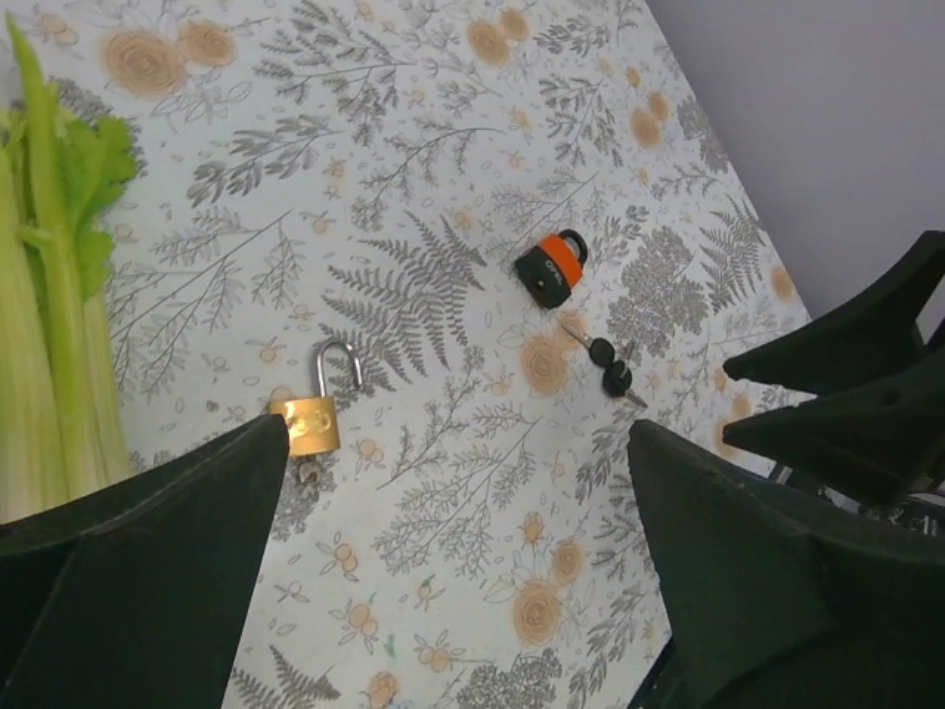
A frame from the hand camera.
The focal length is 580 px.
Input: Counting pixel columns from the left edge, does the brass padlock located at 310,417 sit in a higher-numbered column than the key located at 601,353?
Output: no
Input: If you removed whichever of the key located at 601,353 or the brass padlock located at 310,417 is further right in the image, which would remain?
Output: the brass padlock
